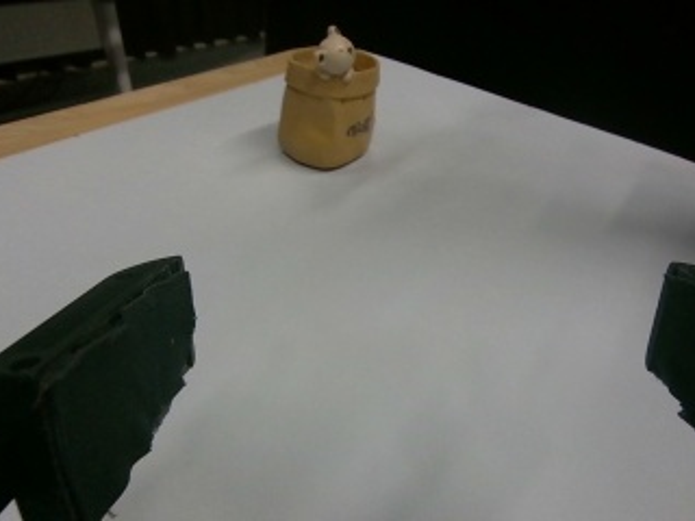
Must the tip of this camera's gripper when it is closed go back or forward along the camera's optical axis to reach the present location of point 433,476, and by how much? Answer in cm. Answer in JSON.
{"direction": "forward", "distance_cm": 8.8}

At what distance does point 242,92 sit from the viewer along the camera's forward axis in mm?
504

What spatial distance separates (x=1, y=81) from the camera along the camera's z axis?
1.920 metres

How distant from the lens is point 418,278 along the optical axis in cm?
29.9

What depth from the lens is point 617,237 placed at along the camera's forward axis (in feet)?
1.174

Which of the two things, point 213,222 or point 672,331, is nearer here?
point 672,331

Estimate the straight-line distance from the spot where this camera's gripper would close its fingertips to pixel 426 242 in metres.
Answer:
0.222

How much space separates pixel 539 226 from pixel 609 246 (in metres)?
0.053

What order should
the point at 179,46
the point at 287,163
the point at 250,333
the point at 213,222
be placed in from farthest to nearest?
the point at 179,46 → the point at 287,163 → the point at 213,222 → the point at 250,333

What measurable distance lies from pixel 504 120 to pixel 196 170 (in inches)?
13.27

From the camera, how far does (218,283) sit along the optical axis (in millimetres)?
281

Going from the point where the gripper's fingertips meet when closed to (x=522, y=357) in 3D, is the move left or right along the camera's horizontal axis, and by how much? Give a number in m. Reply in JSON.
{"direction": "right", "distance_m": 0.081}

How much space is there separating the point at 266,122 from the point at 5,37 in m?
1.476

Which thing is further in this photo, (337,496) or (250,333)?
(250,333)

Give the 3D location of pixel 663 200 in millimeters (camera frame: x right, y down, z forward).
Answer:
(289, -55, 411)

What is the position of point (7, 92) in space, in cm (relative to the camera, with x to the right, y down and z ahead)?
(-129.2, -64.2, 186.8)

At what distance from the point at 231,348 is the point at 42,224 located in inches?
6.41

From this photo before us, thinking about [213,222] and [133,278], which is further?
[213,222]

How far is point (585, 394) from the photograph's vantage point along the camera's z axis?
0.790 feet

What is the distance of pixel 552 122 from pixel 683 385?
518mm

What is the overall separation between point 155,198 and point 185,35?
2595mm

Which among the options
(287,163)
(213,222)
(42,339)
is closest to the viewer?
(42,339)

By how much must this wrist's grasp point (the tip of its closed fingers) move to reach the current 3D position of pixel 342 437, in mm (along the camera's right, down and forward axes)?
(-19, 72, 99)

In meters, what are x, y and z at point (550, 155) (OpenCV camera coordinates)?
(0.204, -0.106, 0.460)

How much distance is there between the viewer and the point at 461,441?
0.215m

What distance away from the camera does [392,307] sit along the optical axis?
27.8 cm

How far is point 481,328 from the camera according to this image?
0.885ft
